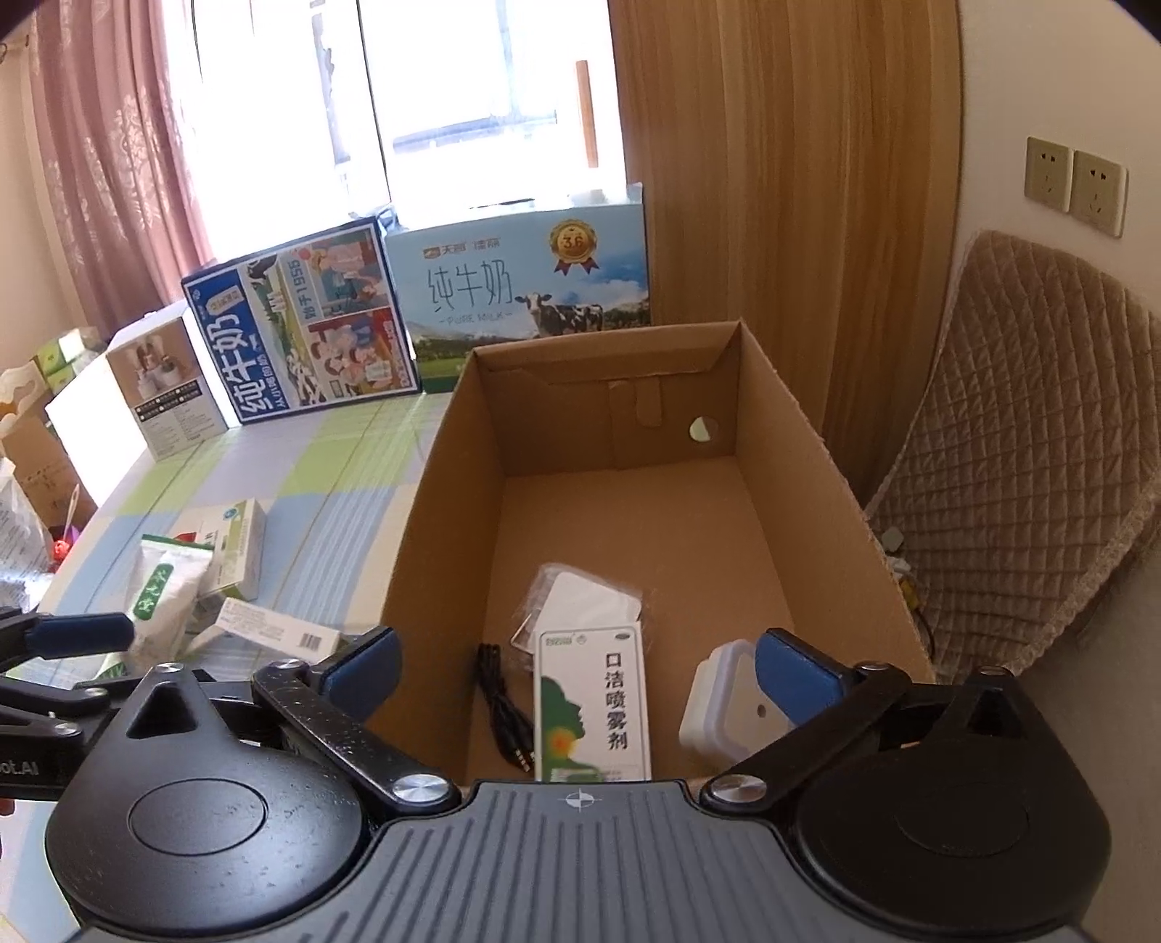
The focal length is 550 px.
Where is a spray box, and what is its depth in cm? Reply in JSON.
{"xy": [590, 672], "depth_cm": 26.7}
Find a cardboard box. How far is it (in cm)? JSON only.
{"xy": [526, 270], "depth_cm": 51.5}
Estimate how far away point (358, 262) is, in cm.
51.3
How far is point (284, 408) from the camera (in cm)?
62.8
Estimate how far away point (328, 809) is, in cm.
4.9
